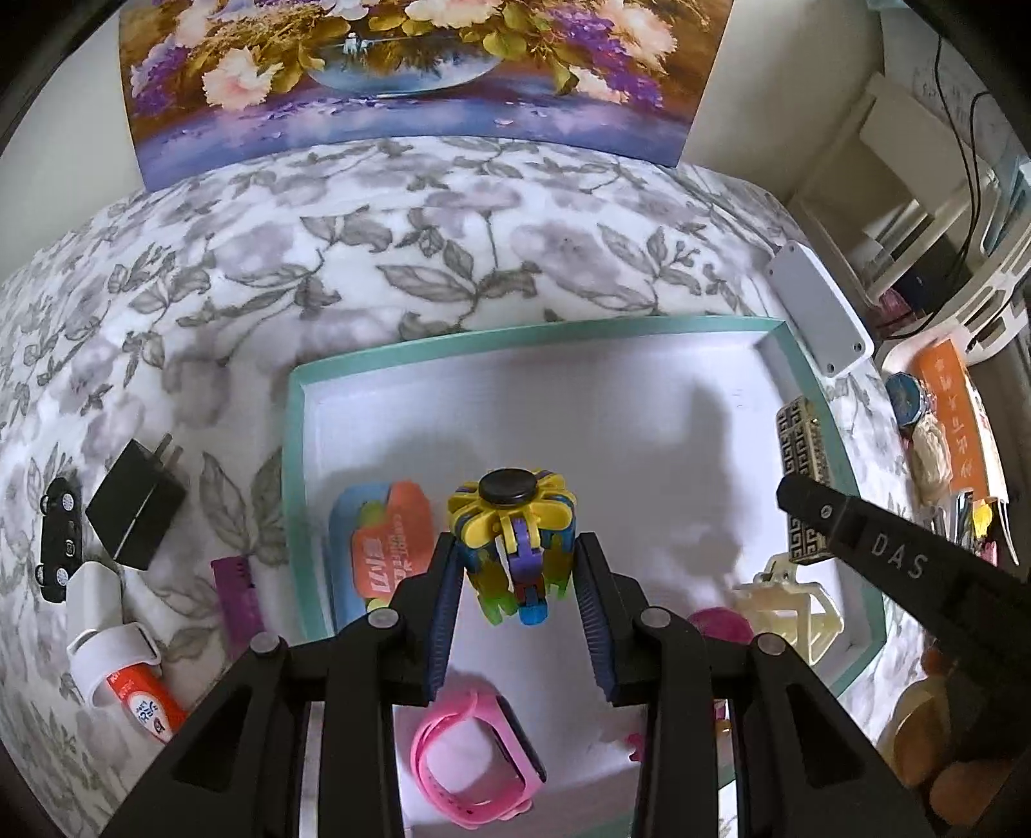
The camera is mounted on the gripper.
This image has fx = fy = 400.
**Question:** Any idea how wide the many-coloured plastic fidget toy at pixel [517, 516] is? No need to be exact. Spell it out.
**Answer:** Three centimetres

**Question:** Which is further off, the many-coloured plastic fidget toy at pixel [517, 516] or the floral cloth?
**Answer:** The floral cloth

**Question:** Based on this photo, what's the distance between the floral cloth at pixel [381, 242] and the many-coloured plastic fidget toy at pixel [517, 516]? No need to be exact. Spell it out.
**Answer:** Twenty centimetres

